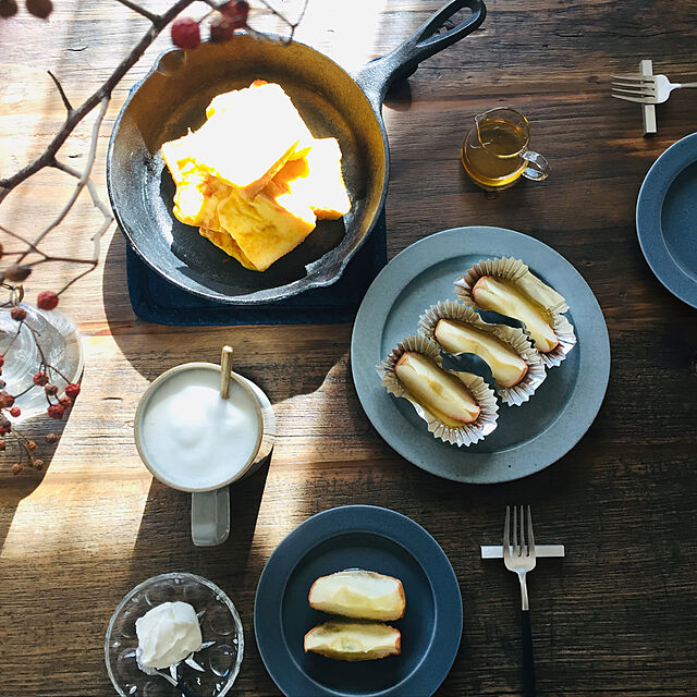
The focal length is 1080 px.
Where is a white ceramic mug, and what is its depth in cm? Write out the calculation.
Location: (217, 487)
Opposite edges: (208, 363), (208, 546)
Span in the image = 546 - 363 = 183 px
Real span ≈ 13.2 cm
Distance = focal length × real span / span in the image = 1080 × 13.2 / 183 = 77.9 cm
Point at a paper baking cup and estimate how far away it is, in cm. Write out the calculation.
Location: (502, 337)
Opposite edges: (433, 305), (541, 383)
Span in the image = √((541 - 433)² + (383 - 305)²) = 133 px
Real span ≈ 10.0 cm
Distance = focal length × real span / span in the image = 1080 × 10.0 / 133 = 81.2 cm
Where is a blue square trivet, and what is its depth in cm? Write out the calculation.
Location: (279, 313)
Opposite edges: (133, 306), (370, 282)
Span in the image = √((370 - 133)² + (306 - 282)²) = 238 px
Real span ≈ 18.6 cm
Distance = focal length × real span / span in the image = 1080 × 18.6 / 238 = 84.4 cm
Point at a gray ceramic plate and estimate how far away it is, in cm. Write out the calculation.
Location: (516, 423)
Opposite edges: (383, 270), (573, 444)
Span in the image = √((573 - 383)² + (444 - 270)²) = 258 px
Real span ≈ 19.7 cm
Distance = focal length × real span / span in the image = 1080 × 19.7 / 258 = 82.5 cm
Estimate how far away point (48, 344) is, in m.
0.815
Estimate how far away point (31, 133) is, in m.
0.857
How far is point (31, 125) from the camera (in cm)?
85.7
